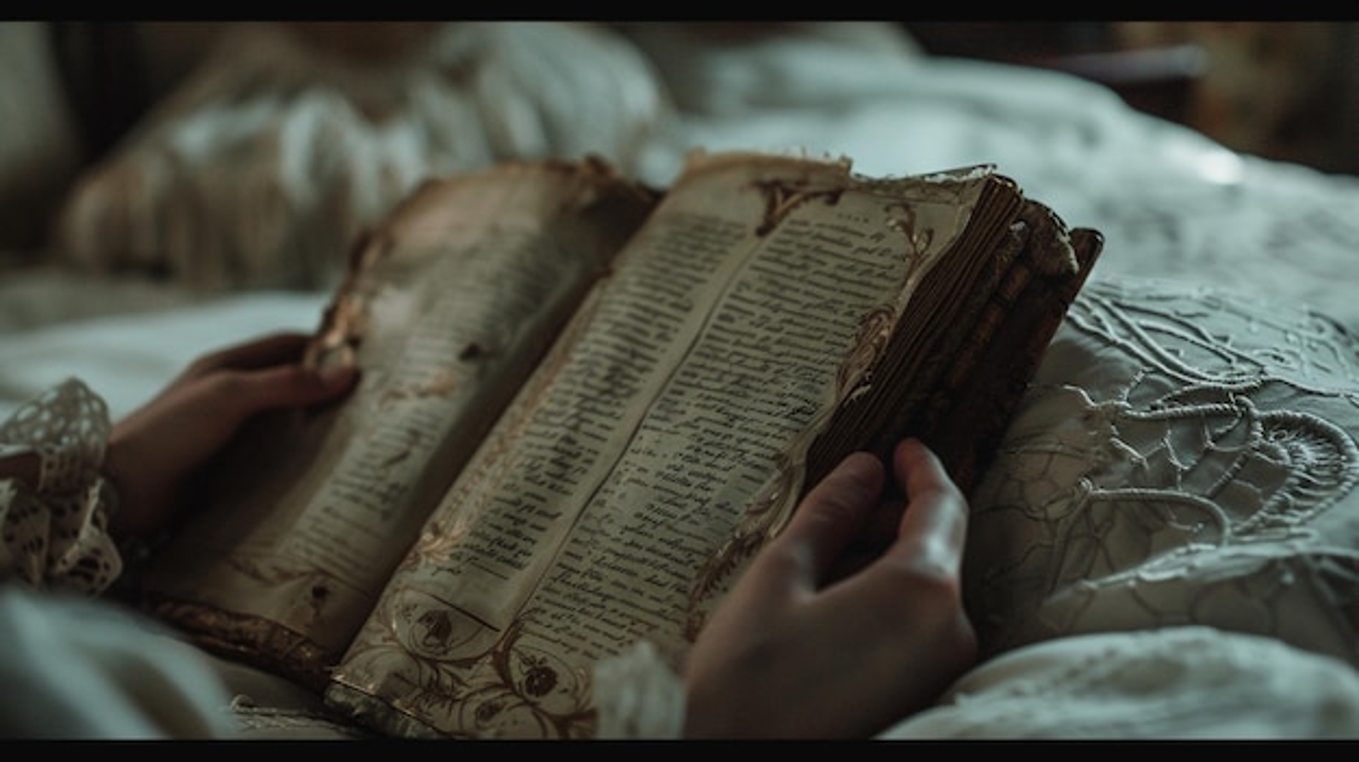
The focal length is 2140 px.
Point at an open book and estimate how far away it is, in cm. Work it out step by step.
Position in the image: (600, 420)
Edges: (170, 621), (1049, 211)
Apparent span = sqrt((1049 - 170)^2 + (621 - 211)^2) = 970 px
Actual span ≈ 33.0 cm
Distance = focal length * actual span / apparent span = 2140 * 33.0 / 970 = 72.8 cm
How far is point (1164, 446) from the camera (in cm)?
66.0
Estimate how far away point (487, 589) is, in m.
0.703
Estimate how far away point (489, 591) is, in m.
0.702
